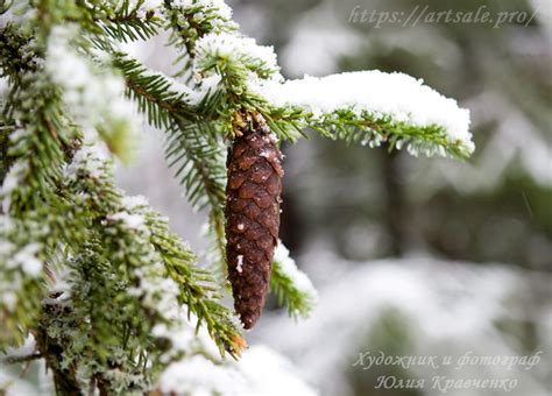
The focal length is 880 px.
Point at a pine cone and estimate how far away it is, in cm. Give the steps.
Location: (252, 218)
Edges: (247, 327), (256, 120)
Size in pixels = √((256 − 247)² + (327 − 120)²) = 207 px
Real size ≈ 11.3 cm
Distance from the camera = focal length × real size / size in pixels = 880 × 11.3 / 207 = 48.0 cm
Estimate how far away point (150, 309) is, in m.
0.39
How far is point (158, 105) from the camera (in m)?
0.51
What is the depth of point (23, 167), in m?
0.39
